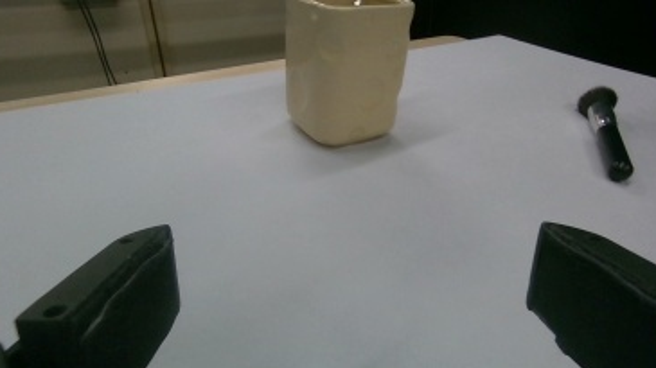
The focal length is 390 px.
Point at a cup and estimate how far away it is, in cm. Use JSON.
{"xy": [347, 69], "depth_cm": 28.5}
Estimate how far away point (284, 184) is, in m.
0.287
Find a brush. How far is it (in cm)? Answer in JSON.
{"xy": [606, 133], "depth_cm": 34.3}
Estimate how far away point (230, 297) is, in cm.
20.2
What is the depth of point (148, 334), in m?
0.078
